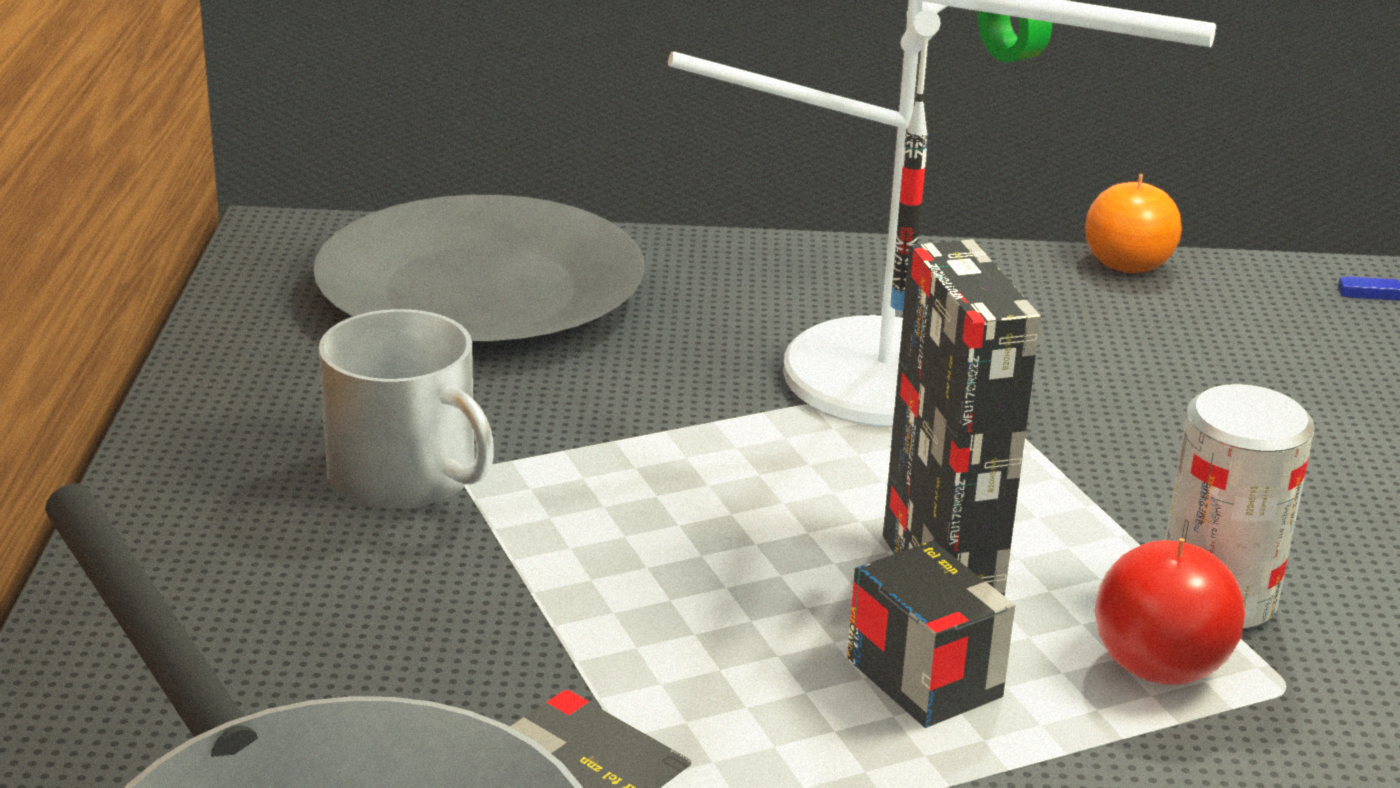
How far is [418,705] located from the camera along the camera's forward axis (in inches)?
35.08

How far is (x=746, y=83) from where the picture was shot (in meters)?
1.252

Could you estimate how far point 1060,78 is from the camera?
4019 mm

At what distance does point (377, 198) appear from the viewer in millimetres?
3445

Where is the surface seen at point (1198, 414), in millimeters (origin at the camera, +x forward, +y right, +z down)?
(1112, 263, 11)

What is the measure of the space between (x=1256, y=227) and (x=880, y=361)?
2248 millimetres

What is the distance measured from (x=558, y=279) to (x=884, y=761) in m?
0.547

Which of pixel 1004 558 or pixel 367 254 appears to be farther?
pixel 367 254

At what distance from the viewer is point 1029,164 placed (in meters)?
3.656

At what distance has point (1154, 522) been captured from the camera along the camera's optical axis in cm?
124.5

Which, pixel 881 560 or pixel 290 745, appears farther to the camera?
pixel 881 560

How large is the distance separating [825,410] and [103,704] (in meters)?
0.490

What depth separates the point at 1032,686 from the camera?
110.3cm

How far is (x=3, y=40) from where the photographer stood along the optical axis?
43.91 inches

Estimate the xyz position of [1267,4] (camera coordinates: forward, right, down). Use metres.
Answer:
(4.433, 1.192, -0.818)

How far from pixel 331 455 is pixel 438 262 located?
29.7cm

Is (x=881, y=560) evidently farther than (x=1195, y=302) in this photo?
No
